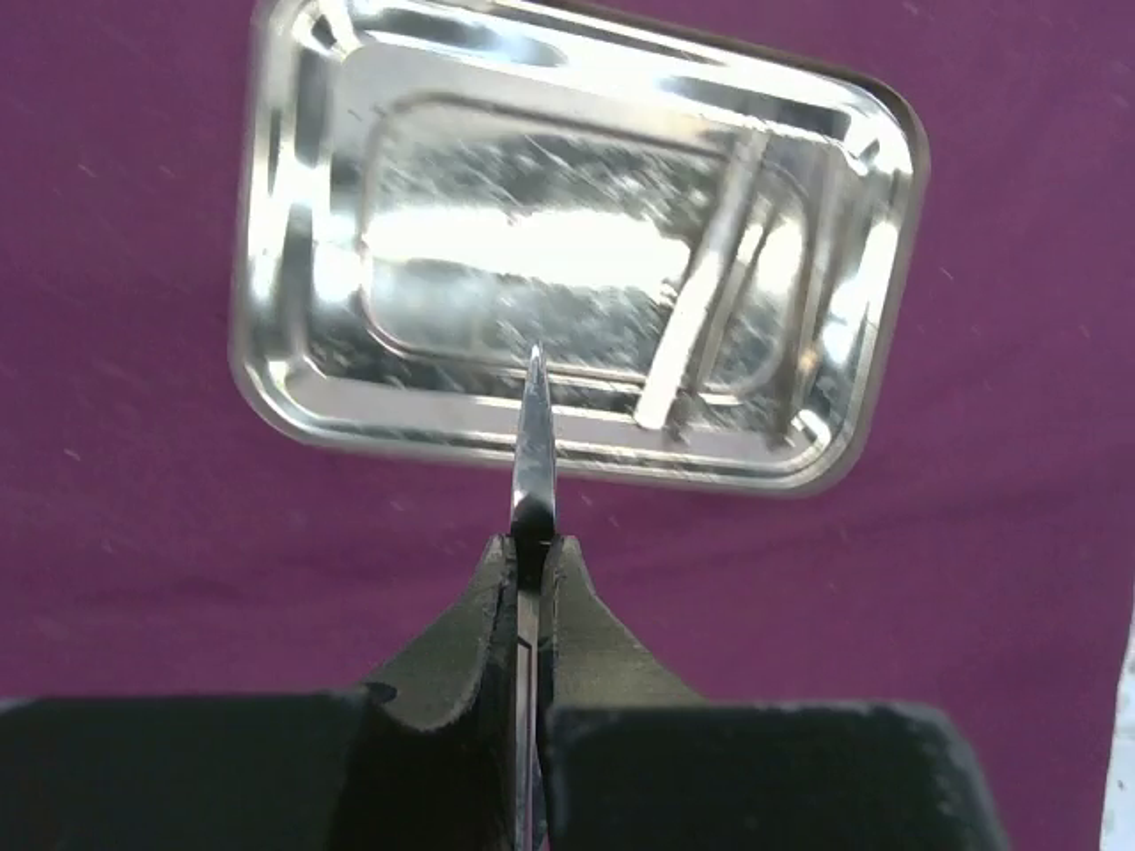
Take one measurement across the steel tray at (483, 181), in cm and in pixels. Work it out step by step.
Physical size ~ 25.5 cm
Opposite edges: (243, 205), (902, 272)
Apparent size = sqrt((902 - 243)**2 + (272 - 205)**2) = 662 px
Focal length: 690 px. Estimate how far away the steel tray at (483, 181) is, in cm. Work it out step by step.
Depth = focal length * physical size / apparent size = 690 * 25.5 / 662 = 26.6 cm
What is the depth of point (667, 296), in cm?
26.9
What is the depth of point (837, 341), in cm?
28.6
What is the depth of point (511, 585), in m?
0.112
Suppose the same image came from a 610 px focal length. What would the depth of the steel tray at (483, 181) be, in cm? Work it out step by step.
Depth = focal length * physical size / apparent size = 610 * 25.5 / 662 = 23.5 cm
